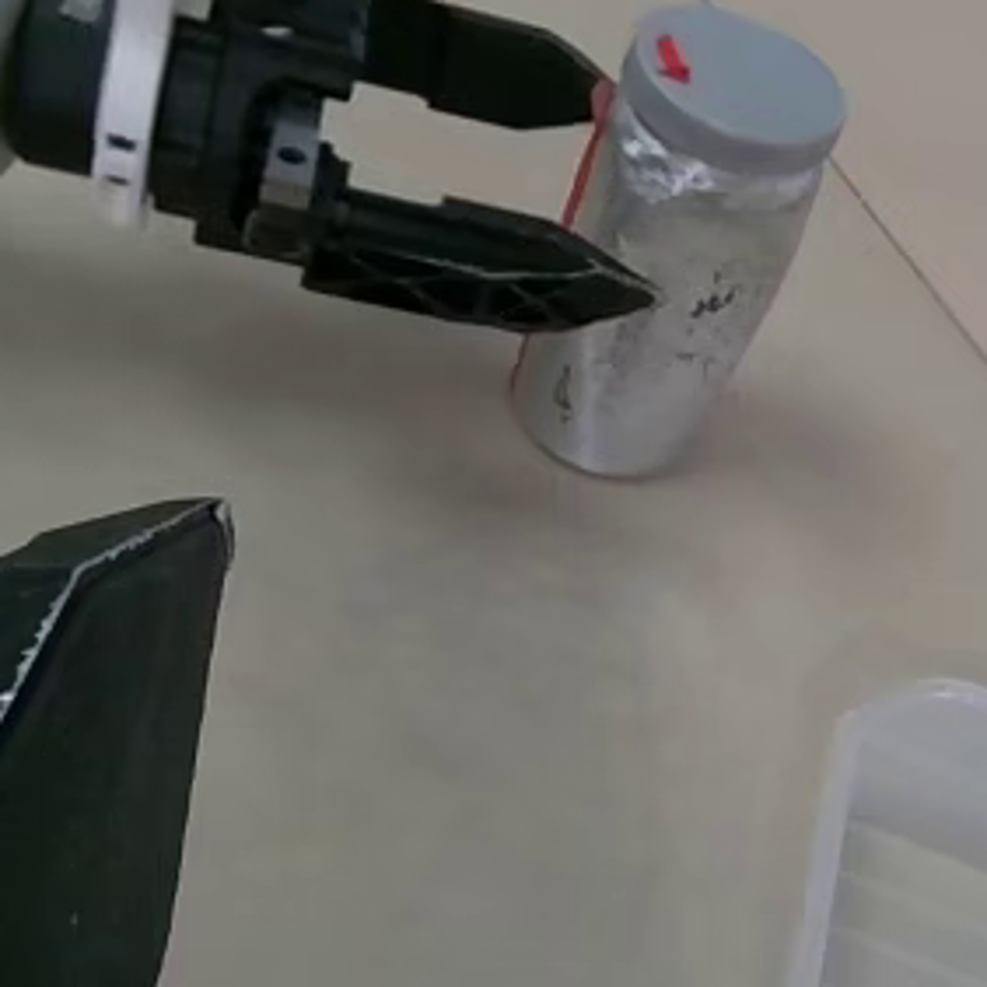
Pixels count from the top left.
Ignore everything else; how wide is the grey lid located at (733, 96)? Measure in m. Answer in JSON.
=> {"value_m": 0.05}
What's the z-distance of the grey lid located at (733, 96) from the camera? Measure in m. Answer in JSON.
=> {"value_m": 0.30}
